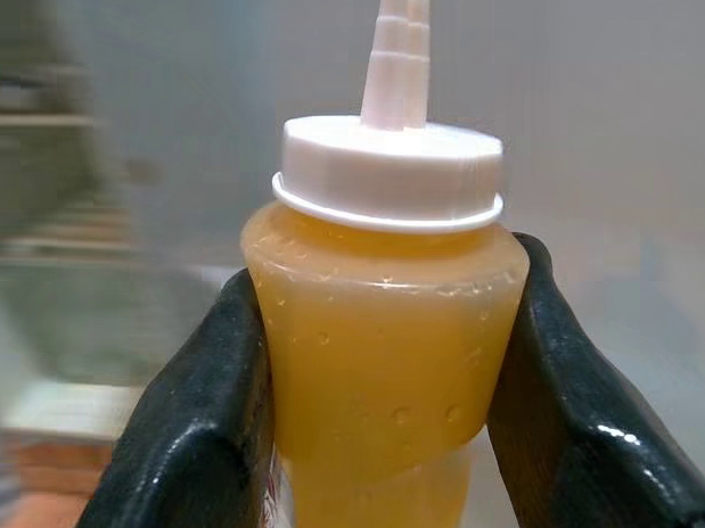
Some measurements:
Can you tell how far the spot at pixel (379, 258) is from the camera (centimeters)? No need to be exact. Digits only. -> 6
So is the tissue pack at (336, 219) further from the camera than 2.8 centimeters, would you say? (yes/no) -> No tissue pack in this image
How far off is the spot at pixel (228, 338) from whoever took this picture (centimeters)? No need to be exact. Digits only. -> 6
